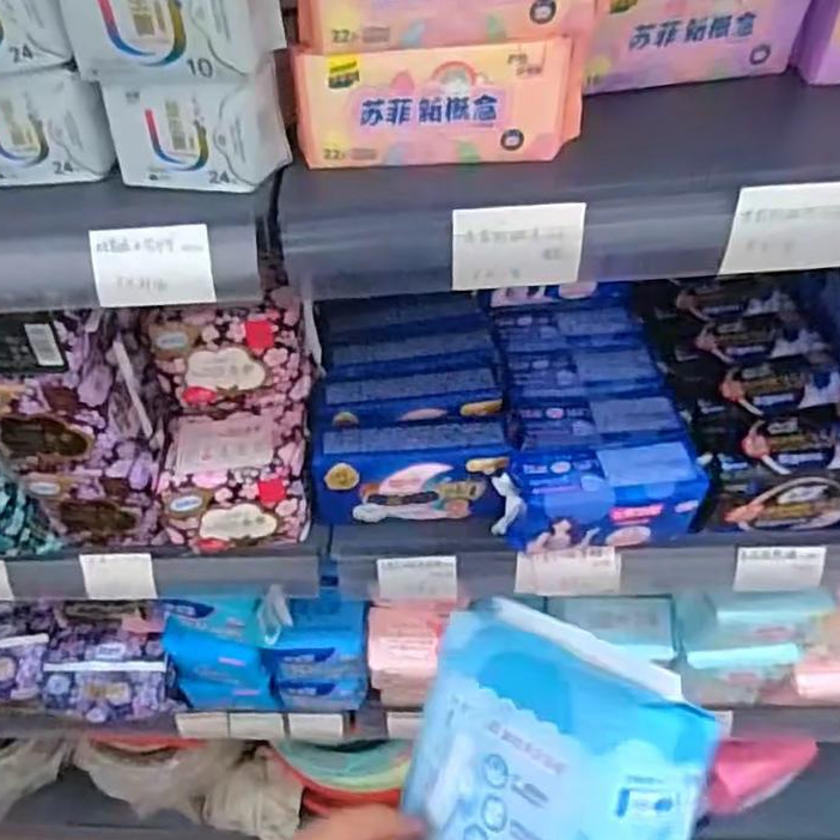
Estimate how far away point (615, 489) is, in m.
0.59
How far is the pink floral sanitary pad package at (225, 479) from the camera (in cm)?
67.7
